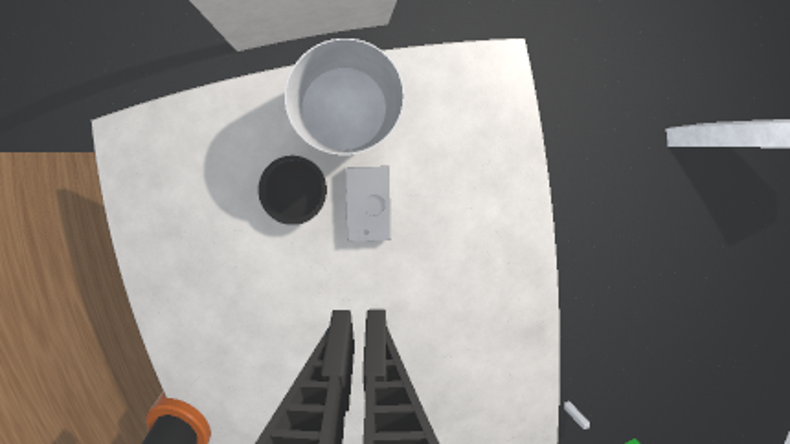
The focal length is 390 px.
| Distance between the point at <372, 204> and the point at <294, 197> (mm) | 81 |
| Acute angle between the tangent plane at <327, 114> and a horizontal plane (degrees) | 0 |
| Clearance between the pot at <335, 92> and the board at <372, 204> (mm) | 16 |
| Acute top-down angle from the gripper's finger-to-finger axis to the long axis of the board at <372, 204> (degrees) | 90 |
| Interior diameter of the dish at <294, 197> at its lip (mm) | 61 |
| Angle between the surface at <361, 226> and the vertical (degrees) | 88 |
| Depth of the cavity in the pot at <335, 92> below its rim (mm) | 81 |
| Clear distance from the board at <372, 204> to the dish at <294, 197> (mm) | 19 |
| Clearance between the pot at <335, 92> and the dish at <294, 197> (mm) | 17 |
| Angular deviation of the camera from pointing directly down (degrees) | 12 |
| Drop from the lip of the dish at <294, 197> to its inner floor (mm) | 16 |
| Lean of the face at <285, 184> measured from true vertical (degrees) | 90 |
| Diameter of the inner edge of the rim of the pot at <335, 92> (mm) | 98 |
